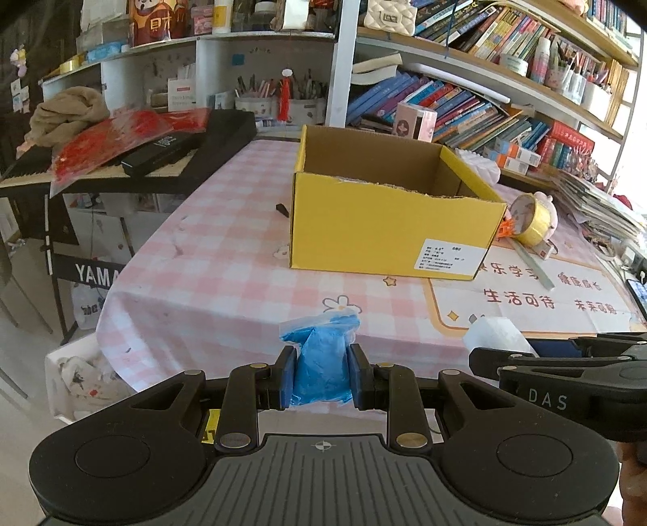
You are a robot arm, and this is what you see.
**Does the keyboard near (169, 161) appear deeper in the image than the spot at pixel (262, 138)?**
Nope

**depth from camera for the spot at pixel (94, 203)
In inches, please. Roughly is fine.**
38 inches

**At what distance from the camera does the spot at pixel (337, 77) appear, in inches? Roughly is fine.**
24 inches

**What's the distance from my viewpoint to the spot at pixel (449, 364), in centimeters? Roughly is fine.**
29 centimeters

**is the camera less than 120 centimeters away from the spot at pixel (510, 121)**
Yep

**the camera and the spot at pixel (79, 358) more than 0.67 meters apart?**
Yep

